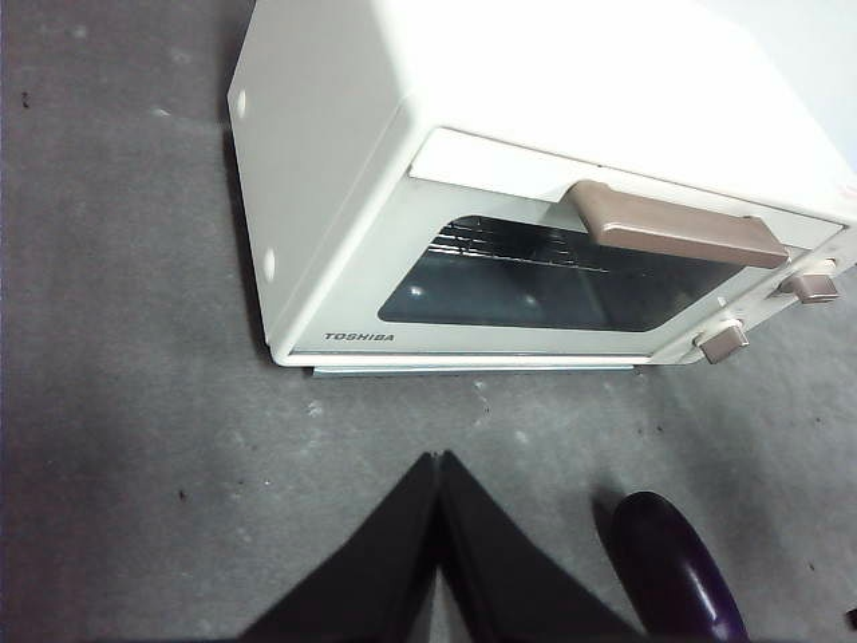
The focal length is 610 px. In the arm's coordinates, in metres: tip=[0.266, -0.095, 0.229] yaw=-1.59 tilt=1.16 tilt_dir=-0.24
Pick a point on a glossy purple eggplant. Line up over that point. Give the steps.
Glossy purple eggplant: pixel (671, 576)
Going straight down, the gripper lands: below the image
Error right in the image ~ 0.232 m
Error up in the image ~ 0.070 m
Image right, in the arm's axes = (cos(yaw), sin(yaw)) = (cos(-1.59), sin(-1.59)) = (-0.019, -1.000)
Image up, in the arm's axes = (-sin(yaw), cos(yaw)) = (1.000, -0.019)
Move = error right * image right + error up * image up = 0.232 * (-0.019, -1.000) + 0.070 * (1.000, -0.019) = (0.066, -0.233) m
Goal = tip + move = (0.266, -0.095) + (0.066, -0.233) = (0.332, -0.328) m
Distance to move = sqrt(0.066**2 + (-0.233)**2) = 0.242 m
Lined up already (within 0.02 m)? 0.242 >= 0.02, so no
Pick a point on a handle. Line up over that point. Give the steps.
Handle: pixel (620, 220)
Going straight down, the gripper lands: below the image
Error right in the image ~ 0.083 m
Error up in the image ~ 0.134 m
Image right, in the arm's axes = (cos(yaw), sin(yaw)) = (cos(-1.59), sin(-1.59)) = (-0.019, -1.000)
Image up, in the arm's axes = (-sin(yaw), cos(yaw)) = (1.000, -0.019)
Move = error right * image right + error up * image up = 0.083 * (-0.019, -1.000) + 0.134 * (1.000, -0.019) = (0.132, -0.086) m
Goal = tip + move = (0.266, -0.095) + (0.132, -0.086) = (0.398, -0.181) m
Distance to move = sqrt(0.132**2 + (-0.086)**2) = 0.158 m
Lined up already (within 0.02 m)? 0.158 >= 0.02, so no
